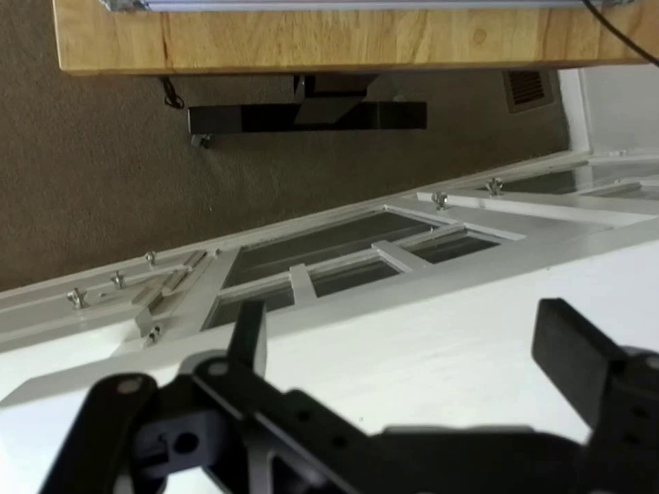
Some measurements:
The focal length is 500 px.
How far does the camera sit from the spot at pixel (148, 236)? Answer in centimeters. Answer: 150.6
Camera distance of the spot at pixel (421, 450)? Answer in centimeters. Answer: 9.2
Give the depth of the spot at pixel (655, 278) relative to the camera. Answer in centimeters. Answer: 41.3
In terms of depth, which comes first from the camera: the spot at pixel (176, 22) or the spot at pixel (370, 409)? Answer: spot at pixel (370, 409)
